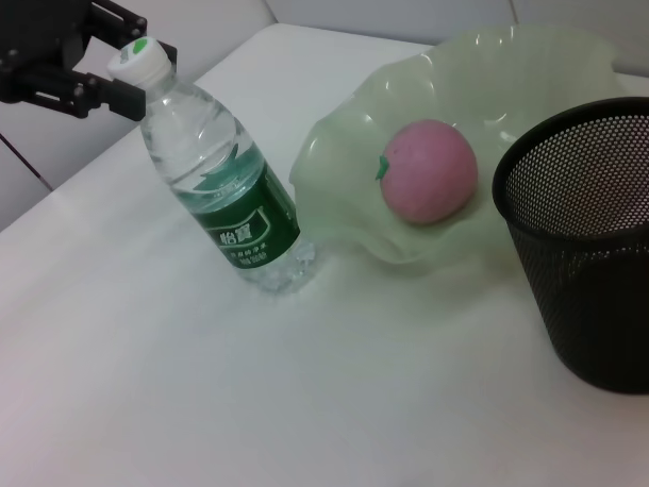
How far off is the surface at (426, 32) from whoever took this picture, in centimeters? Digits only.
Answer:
59.9
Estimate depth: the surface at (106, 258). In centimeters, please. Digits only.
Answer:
58.7
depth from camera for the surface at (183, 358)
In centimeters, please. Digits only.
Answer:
44.2
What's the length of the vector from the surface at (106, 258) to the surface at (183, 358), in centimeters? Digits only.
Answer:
18.7
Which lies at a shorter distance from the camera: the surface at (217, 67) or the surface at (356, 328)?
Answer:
surface at (356, 328)
